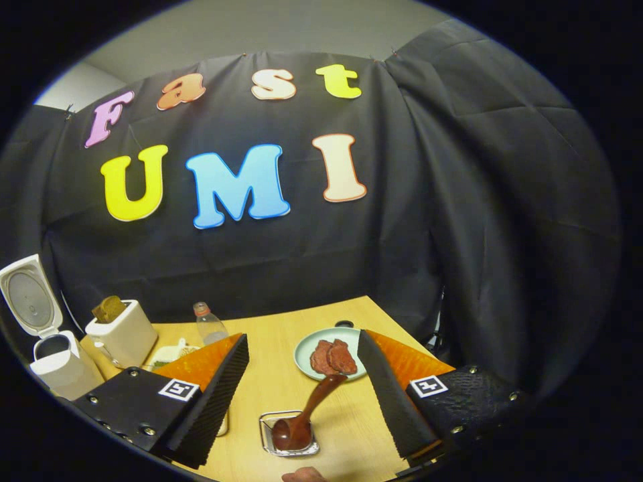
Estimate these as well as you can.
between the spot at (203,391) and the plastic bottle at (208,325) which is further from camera plastic bottle at (208,325)
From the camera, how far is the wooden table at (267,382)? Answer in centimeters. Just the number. 35.7
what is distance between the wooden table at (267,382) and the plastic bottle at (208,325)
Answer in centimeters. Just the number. 19.3
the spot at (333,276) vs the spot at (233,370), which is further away spot at (333,276)
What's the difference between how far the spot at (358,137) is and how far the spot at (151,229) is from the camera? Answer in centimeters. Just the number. 18.5
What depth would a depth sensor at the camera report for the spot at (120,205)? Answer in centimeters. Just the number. 53.0
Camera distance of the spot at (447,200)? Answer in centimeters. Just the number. 68.7
